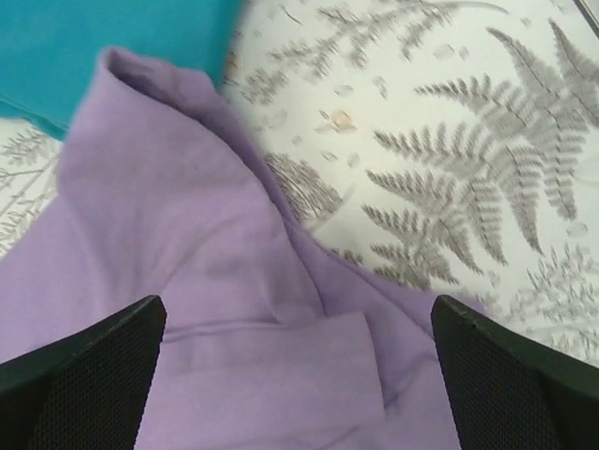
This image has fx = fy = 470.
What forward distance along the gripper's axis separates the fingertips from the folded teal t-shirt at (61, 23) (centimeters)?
14.6 cm
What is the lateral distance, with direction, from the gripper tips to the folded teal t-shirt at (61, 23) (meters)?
left by 0.115 m
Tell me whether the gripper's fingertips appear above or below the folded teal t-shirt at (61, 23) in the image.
below
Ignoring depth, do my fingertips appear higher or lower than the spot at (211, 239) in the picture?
lower
